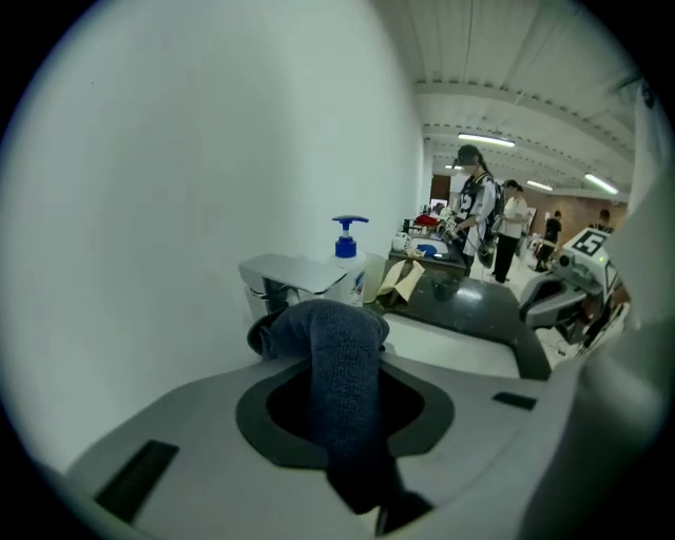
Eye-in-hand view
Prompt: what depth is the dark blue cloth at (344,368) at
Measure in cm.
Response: 6.9 cm

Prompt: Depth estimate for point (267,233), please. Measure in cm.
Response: 21.3 cm

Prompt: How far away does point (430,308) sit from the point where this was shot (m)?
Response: 0.340 m

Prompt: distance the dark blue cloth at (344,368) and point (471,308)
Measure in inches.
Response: 16.5 in

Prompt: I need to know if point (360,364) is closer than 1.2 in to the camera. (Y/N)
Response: N

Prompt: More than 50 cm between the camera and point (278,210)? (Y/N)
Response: N

